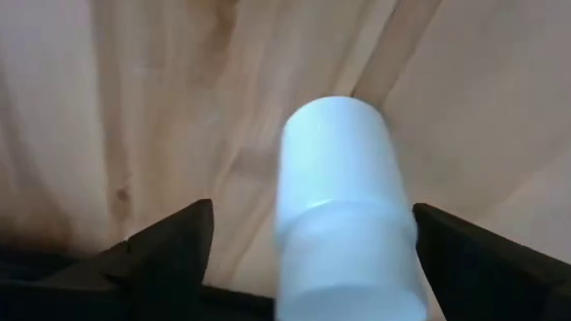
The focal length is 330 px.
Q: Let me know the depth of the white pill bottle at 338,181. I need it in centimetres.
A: 8.8 centimetres.
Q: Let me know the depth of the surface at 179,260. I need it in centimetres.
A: 8.0 centimetres.
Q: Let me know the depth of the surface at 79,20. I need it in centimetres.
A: 10.7 centimetres.
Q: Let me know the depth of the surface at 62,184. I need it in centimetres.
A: 15.5 centimetres.
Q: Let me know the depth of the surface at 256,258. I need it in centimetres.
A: 19.3 centimetres.
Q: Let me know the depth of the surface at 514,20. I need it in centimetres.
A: 10.5 centimetres.
